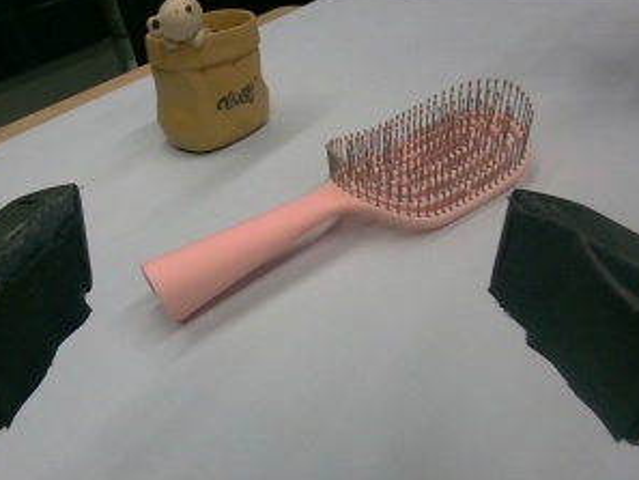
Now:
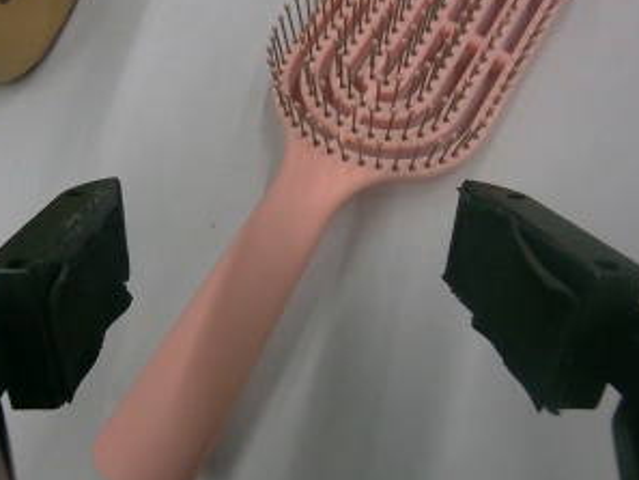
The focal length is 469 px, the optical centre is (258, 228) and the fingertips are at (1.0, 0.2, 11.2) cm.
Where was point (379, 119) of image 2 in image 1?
[377, 190]
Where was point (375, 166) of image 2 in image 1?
[375, 205]
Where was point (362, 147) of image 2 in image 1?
[367, 195]
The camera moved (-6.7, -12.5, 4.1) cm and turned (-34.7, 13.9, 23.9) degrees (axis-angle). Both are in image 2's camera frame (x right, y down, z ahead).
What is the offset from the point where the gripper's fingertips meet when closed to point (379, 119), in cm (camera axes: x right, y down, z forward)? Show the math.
Same point in image 1: (377, 190)
Lens distortion: small
Corrected for the turn = (377, 190) rotated by (34.7, -13.9, -23.9) degrees = (174, -179)
Disparity in y = -179 - 119 = -298 px
Pixels from centre = -179 - 228 = -407 px
Depth = (focal length × move down - pixels from centre × move ahead) / disparity = (469 × (-12.5) - (-407) × 4.1) / (-298) = (-5862.5 - (-1668.7)) / (-298) = -4193.8 / (-298) = 14.1 cm
Right of the camera = (x - centre x) × depth / focal length = (379 - 258) × 14.1 / 469 = 3.6 cm
Down from the camera = (y - centre y) × depth / focal length = (119 - 228) × 14.1 / 469 = -3.3 cm
From the fingertips = (right, down, depth) - fingertips = (3.6, -3.3, 14.1) - (1.0, 0.2, 11.2) = (2.6, -3.5, 2.9) cm
Is that point where the fingertips would close? no
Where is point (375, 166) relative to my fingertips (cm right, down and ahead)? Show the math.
Same point in image 1: (375, 205)
Lens distortion: small
Corrected for the turn = (375, 205) rotated by (34.7, -13.9, -23.9) degrees = (180, -154)
Disparity in y = -154 - 166 = -320 px
Pixels from centre = -154 - 228 = -382 px
Depth = (focal length × move down - pixels from centre × move ahead) / disparity = (469 × (-12.5) - (-382) × 4.1) / (-320) = (-5862.5 - (-1566.2)) / (-320) = -4296.3 / (-320) = 13.4 cm
Right of the camera = (x - centre x) × depth / focal length = (375 - 258) × 13.4 / 469 = 3.3 cm
Down from the camera = (y - centre y) × depth / focal length = (166 - 228) × 13.4 / 469 = -1.8 cm
From the fingertips = (right, down, depth) - fingertips = (3.3, -1.8, 13.4) - (1.0, 0.2, 11.2) = (2.3, -2.0, 2.2) cm
Is that point where the fingertips would close? no
